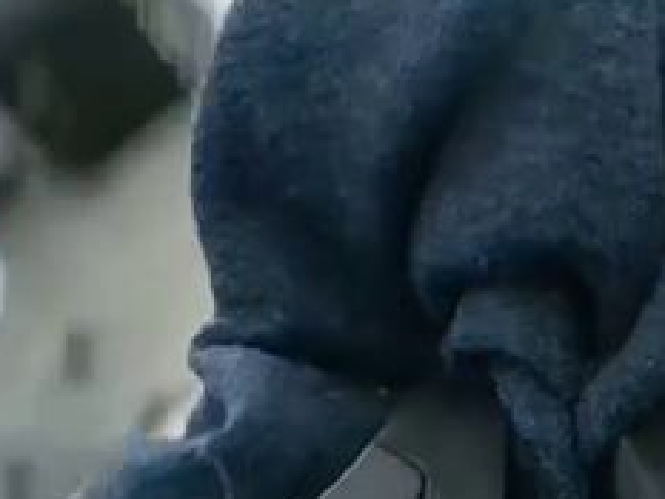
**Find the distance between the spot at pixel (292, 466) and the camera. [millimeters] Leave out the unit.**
100

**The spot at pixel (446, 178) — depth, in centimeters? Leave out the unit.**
9.6

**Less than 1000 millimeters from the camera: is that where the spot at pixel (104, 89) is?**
no

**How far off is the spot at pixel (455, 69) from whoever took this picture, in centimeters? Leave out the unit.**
9.4

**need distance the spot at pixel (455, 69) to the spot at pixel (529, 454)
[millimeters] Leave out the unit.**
40

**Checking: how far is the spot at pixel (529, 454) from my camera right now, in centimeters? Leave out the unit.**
8.0

